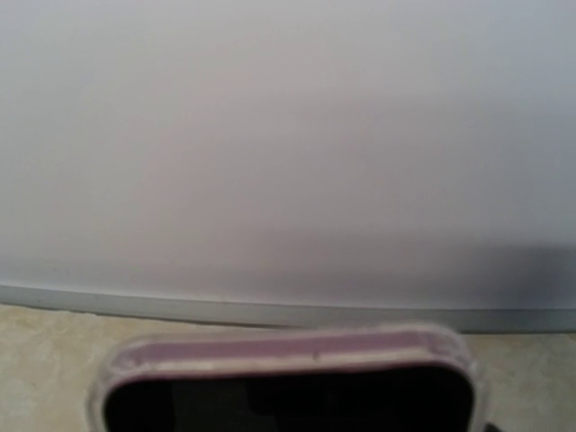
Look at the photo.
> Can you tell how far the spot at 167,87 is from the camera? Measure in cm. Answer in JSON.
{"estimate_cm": 26.0}
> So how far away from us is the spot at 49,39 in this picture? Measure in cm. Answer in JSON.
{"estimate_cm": 24.7}
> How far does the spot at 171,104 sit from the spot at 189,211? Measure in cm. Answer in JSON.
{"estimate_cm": 8.0}
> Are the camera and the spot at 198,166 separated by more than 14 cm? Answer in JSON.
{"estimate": true}
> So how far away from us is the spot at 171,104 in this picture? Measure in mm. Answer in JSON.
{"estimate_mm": 267}
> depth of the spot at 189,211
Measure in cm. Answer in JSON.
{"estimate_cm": 31.6}
